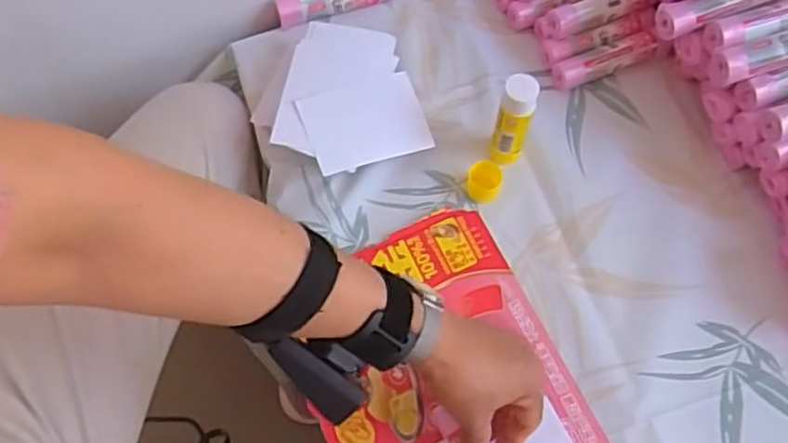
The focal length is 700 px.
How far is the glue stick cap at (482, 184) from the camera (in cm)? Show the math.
Edge pixels: (483, 159), (483, 203)
Physical span ≈ 3.8 cm
Span in pixels = 203 - 159 = 44 px
Distance = focal length × physical span / span in pixels = 700 × 3.8 / 44 = 60.5 cm
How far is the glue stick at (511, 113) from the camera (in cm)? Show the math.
Edge pixels: (526, 74), (503, 165)
Physical span ≈ 8.1 cm
Span in pixels = √((526 - 503)² + (165 - 74)²) = 94 px
Distance = focal length × physical span / span in pixels = 700 × 8.1 / 94 = 60.3 cm
